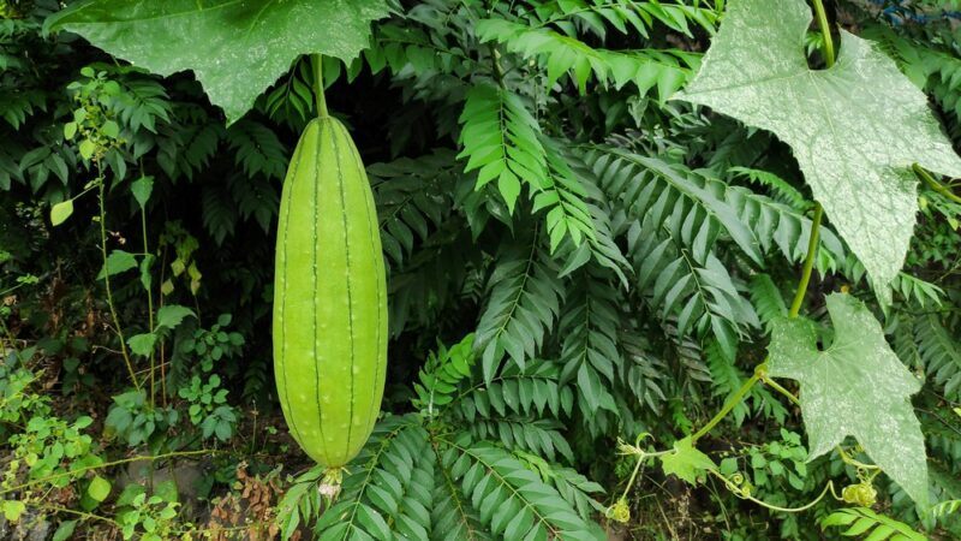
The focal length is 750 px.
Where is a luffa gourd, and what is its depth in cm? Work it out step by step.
Location: (330, 293)
Edge pixels: (320, 66), (334, 467)
Apparent size = sqrt((334 - 320)^2 + (467 - 66)^2) = 401 px
Physical size: about 32.3 cm
Depth = focal length * physical size / apparent size = 750 * 32.3 / 401 = 60.4 cm
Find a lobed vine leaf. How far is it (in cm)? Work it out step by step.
Location: (853, 390)
Edge pixels: (803, 320), (925, 505)
Apparent size = sqrt((925 - 803)^2 + (505 - 320)^2) = 222 px
Physical size: about 16.7 cm
Depth = focal length * physical size / apparent size = 750 * 16.7 / 222 = 56.4 cm
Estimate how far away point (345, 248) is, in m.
0.596
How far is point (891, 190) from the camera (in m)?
0.441
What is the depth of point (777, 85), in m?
0.456
